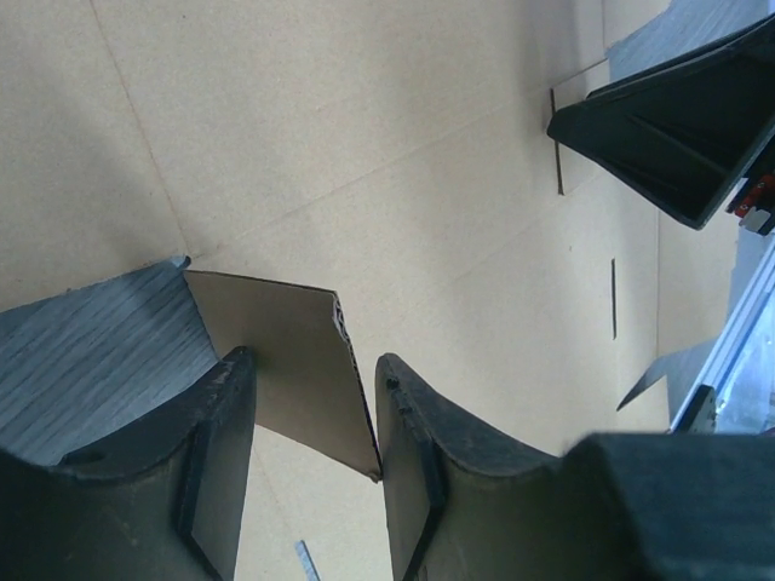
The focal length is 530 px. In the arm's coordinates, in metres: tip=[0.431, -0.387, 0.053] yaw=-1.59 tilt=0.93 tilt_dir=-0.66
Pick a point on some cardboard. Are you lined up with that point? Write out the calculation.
Cardboard: at (277, 317)
Spot straight below the gripper: (262, 337)
Error right in the picture ≈ -0.019 m (measured parallel to the ground, though from here the point appears right of the landing spot)
Error up in the picture ≈ 0.016 m
Picture right, in the arm's axes = (cos(yaw), sin(yaw)) = (cos(-1.59), sin(-1.59)) = (-0.019, -1.000)
Picture up, in the arm's axes = (-sin(yaw), cos(yaw)) = (1.000, -0.019)
Move = error right · picture right + error up · picture up = -0.019 · (-0.019, -1.000) + 0.016 · (1.000, -0.019) = (0.016, 0.019) m
Goal = tip + move = (0.431, -0.387) + (0.016, 0.019) = (0.447, -0.368) m
Length of the move = √(0.016² + 0.019²) = 0.025 m
Lined up (within 0.02 m)? 0.025 ≥ 0.02, so no
